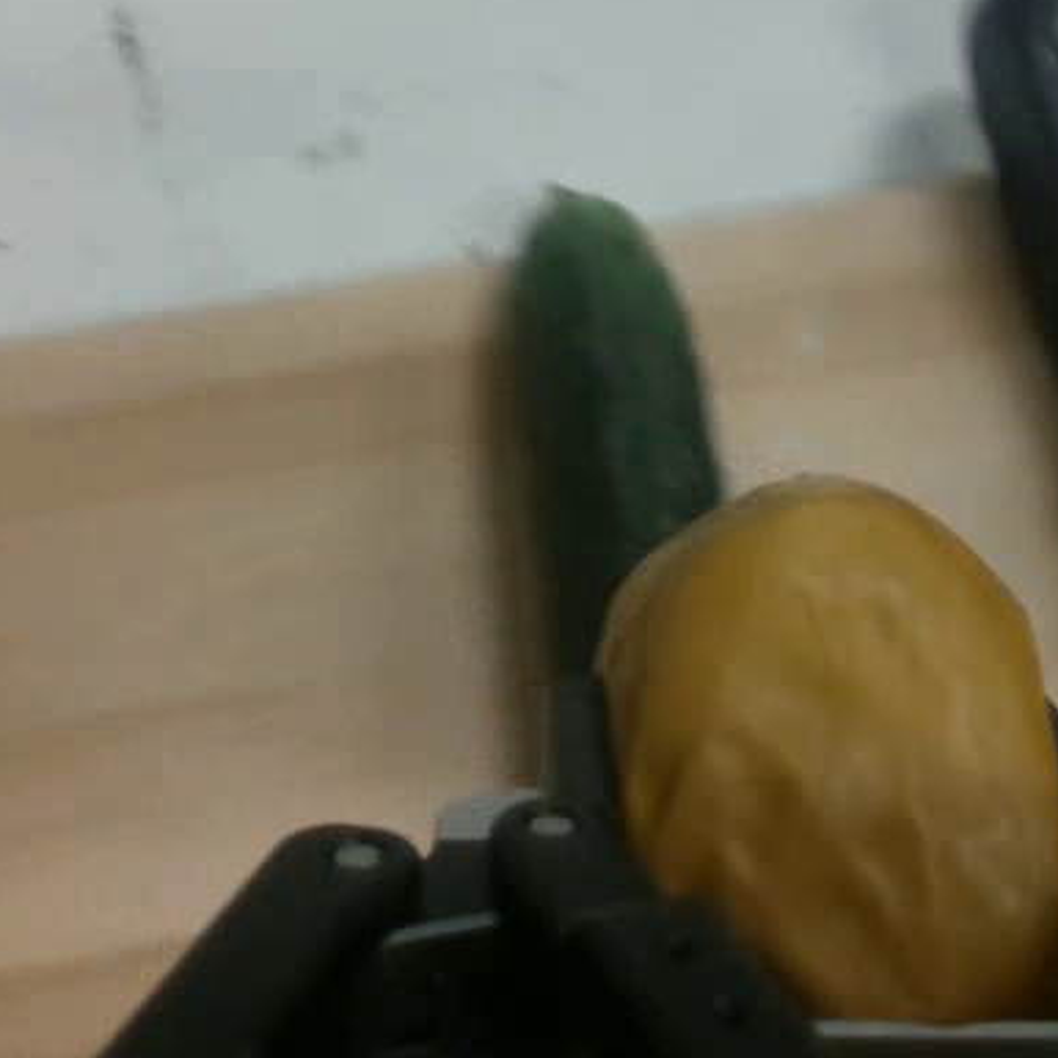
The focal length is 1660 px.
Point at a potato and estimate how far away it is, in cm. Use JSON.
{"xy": [844, 745], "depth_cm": 14.2}
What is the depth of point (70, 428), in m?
0.364
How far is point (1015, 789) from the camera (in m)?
0.142
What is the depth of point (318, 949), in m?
0.118
